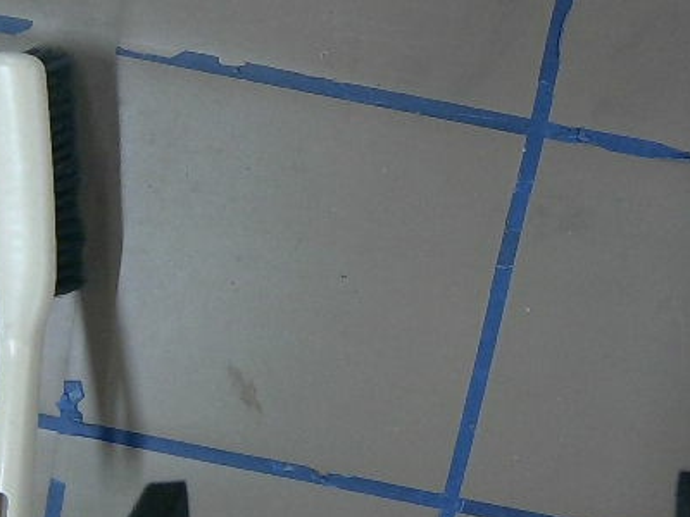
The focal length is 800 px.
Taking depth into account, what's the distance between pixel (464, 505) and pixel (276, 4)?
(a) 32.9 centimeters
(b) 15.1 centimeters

a

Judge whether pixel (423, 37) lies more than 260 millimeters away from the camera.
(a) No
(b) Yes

b

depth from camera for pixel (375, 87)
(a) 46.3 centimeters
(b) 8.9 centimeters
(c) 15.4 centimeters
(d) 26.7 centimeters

a

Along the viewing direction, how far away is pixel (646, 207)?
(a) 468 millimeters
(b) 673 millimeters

a

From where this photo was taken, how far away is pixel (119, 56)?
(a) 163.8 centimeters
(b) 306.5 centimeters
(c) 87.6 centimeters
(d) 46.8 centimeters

d

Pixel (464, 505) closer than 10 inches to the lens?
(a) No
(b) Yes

a

